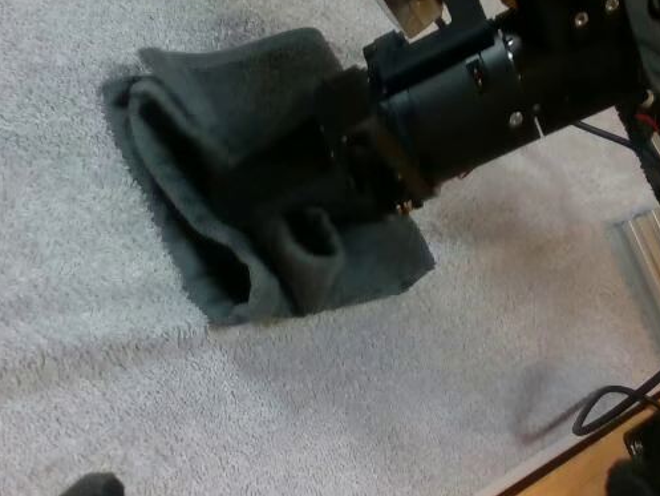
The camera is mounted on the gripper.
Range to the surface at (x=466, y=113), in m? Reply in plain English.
The z-distance from the camera to the surface at (x=466, y=113) is 0.322 m.
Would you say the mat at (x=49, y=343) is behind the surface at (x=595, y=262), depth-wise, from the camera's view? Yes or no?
no
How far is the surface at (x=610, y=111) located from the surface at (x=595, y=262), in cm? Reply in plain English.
The Euclidean distance from the surface at (x=610, y=111) to the surface at (x=595, y=262) measures 15.1 cm.
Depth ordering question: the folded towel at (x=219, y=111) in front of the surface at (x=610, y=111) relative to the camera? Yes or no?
yes
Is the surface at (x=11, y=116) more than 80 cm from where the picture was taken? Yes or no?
no
